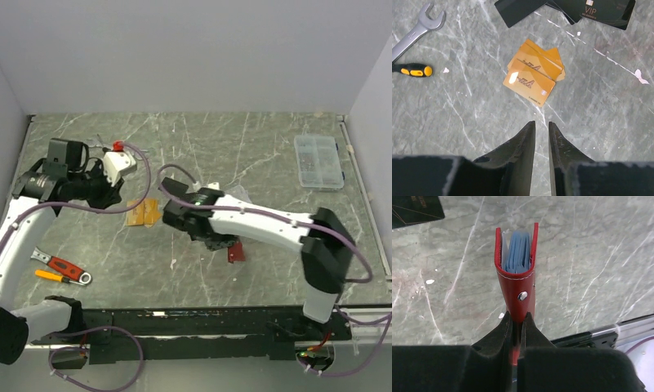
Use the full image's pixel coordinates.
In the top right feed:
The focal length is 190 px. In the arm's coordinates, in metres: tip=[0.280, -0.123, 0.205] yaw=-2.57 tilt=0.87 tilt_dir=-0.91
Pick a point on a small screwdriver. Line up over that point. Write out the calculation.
Small screwdriver: pixel (410, 70)
Where the gripper would land: (556, 111)
Gap right in the image ≈ -0.267 m
Gap up in the image ≈ 0.073 m
Image right, in the arm's axes = (cos(yaw), sin(yaw)) = (cos(-2.57), sin(-2.57)) = (-0.841, -0.541)
Image up, in the arm's axes = (-sin(yaw), cos(yaw)) = (0.541, -0.841)
Move = gap right × image right + gap up × image up = -0.267 × (-0.841, -0.541) + 0.073 × (0.541, -0.841) = (0.264, 0.083) m
New position = tip + move = (0.280, -0.123) + (0.264, 0.083) = (0.544, -0.040) m
Distance to move = √(0.264² + 0.083²) = 0.277 m
Already lined up (within 0.02 m)? 0.277 ≥ 0.02, so no
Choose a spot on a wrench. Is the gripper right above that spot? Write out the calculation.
Wrench: pixel (401, 43)
Where the gripper would land: (556, 111)
Gap right in the image ≈ -0.301 m
Gap up in the image ≈ 0.127 m
Image right, in the arm's axes = (cos(yaw), sin(yaw)) = (cos(-2.57), sin(-2.57)) = (-0.841, -0.541)
Image up, in the arm's axes = (-sin(yaw), cos(yaw)) = (0.541, -0.841)
Move = gap right × image right + gap up × image up = -0.301 × (-0.841, -0.541) + 0.127 × (0.541, -0.841) = (0.322, 0.056) m
New position = tip + move = (0.280, -0.123) + (0.322, 0.056) = (0.602, -0.067) m
Distance to move = √(0.322² + 0.056²) = 0.327 m
Lined up (within 0.02 m)? 0.327 ≥ 0.02, so no
